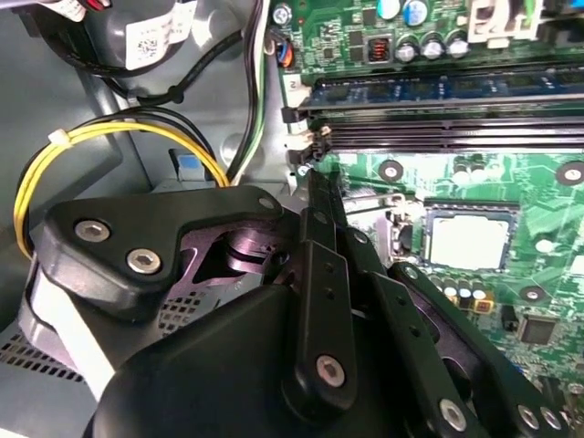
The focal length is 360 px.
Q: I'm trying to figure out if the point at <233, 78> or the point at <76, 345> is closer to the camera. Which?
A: The point at <76, 345>.
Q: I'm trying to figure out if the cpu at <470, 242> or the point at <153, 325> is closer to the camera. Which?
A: The point at <153, 325>.
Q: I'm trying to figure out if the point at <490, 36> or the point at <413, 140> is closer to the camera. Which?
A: The point at <490, 36>.
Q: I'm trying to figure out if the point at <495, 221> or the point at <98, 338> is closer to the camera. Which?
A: The point at <98, 338>.
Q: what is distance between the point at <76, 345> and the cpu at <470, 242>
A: About 17.2 cm.
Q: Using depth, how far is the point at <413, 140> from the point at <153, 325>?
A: About 13.2 cm.
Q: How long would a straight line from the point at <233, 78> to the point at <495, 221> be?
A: About 14.7 cm.
